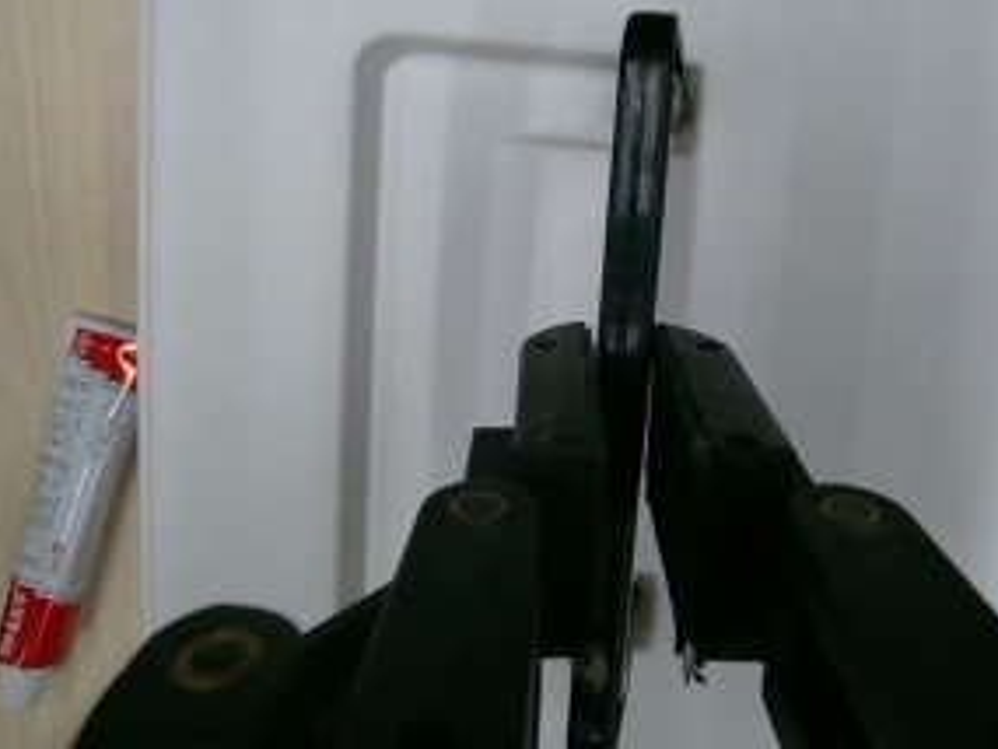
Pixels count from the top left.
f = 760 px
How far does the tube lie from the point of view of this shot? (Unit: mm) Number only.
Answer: 251
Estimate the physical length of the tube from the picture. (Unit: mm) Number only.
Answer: 133
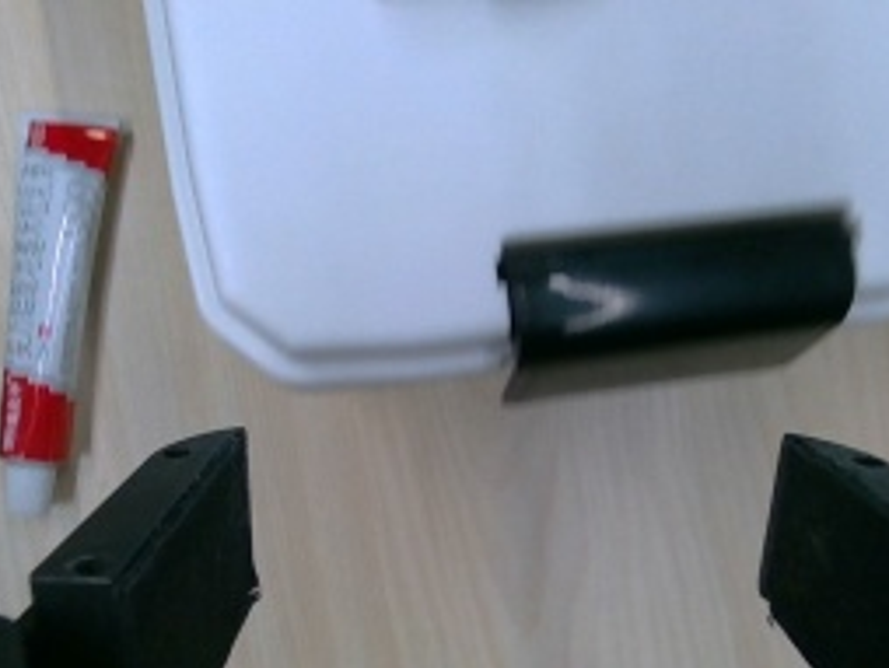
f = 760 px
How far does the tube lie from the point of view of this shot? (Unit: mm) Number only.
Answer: 245
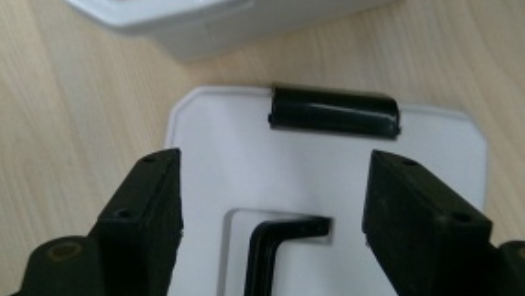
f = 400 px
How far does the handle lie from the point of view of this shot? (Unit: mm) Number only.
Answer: 205
